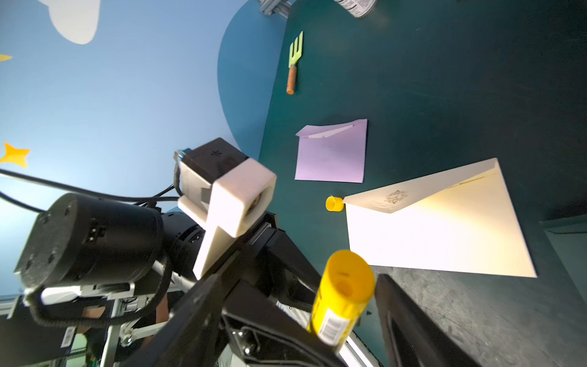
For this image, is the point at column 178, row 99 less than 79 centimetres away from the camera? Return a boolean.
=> true
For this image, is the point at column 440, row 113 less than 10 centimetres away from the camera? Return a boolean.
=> false
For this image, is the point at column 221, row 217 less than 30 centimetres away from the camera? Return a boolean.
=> true
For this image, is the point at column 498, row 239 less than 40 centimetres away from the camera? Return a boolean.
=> true
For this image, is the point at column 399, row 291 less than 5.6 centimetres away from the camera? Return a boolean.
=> false
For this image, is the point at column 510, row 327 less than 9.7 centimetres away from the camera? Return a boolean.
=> false
